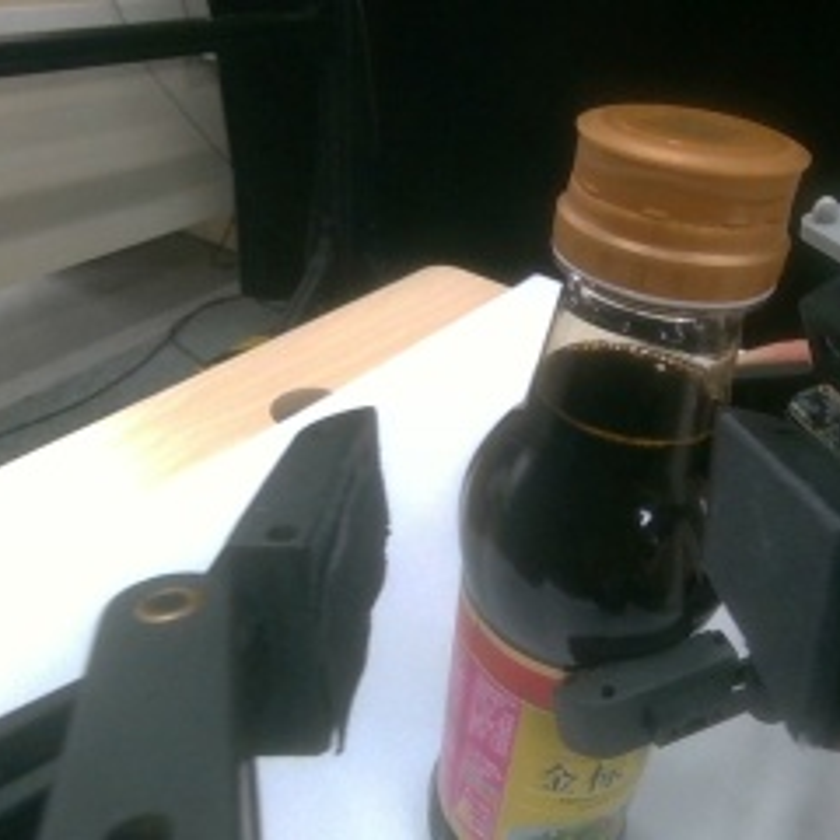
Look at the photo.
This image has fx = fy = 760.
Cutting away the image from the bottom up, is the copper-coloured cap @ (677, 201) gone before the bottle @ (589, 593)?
No.
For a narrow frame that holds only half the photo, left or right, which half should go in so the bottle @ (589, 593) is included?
Right.
